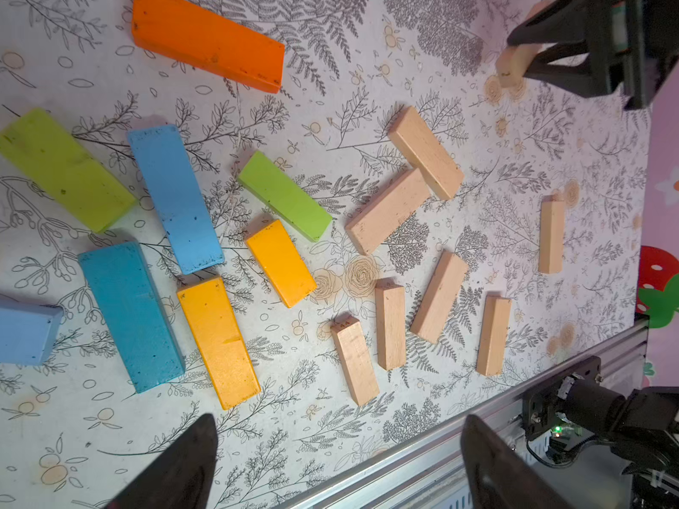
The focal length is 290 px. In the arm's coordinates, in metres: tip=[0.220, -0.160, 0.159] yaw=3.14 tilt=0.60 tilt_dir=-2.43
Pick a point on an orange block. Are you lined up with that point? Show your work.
Orange block: at (174, 28)
Spot straight below the gripper: (256, 315)
Error right in the image ≈ -0.046 m
Error up in the image ≈ 0.179 m
Image right, in the arm's axes = (cos(yaw), sin(yaw)) = (cos(3.14), sin(3.14)) = (-1.000, 0.002)
Image up, in the arm's axes = (-sin(yaw), cos(yaw)) = (-0.002, -1.000)
Move = error right × image right + error up × image up = -0.046 × (-1.000, 0.002) + 0.179 × (-0.002, -1.000) = (0.046, -0.179) m
Target = tip + move = (0.220, -0.160) + (0.046, -0.179) = (0.266, -0.339) m
Distance to move = √(0.046² + (-0.179)²) = 0.185 m
Lined up (within 0.02 m)? 0.185 ≥ 0.02, so no
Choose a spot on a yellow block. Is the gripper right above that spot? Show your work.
Yellow block: at (206, 303)
Spot straight below the gripper: (256, 315)
Error right in the image ≈ -0.036 m
Error up in the image ≈ 0.016 m
Image right, in the arm's axes = (cos(yaw), sin(yaw)) = (cos(3.14), sin(3.14)) = (-1.000, 0.002)
Image up, in the arm's axes = (-sin(yaw), cos(yaw)) = (-0.002, -1.000)
Move = error right × image right + error up × image up = -0.036 × (-1.000, 0.002) + 0.016 × (-0.002, -1.000) = (0.036, -0.016) m
Target = tip + move = (0.220, -0.160) + (0.036, -0.016) = (0.256, -0.176) m
Distance to move = √(0.036² + (-0.016)²) = 0.039 m
Lined up (within 0.02 m)? 0.039 ≥ 0.02, so no
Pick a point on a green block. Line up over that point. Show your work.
Green block: at (35, 144)
Spot straight below the gripper: (256, 315)
Error right in the image ≈ -0.114 m
Error up in the image ≈ 0.107 m
Image right, in the arm's axes = (cos(yaw), sin(yaw)) = (cos(3.14), sin(3.14)) = (-1.000, 0.002)
Image up, in the arm's axes = (-sin(yaw), cos(yaw)) = (-0.002, -1.000)
Move = error right × image right + error up × image up = -0.114 × (-1.000, 0.002) + 0.107 × (-0.002, -1.000) = (0.114, -0.107) m
Target = tip + move = (0.220, -0.160) + (0.114, -0.107) = (0.334, -0.267) m
Distance to move = √(0.114² + (-0.107)²) = 0.156 m
Lined up to begin with (within 0.02 m)? 0.156 ≥ 0.02, so no
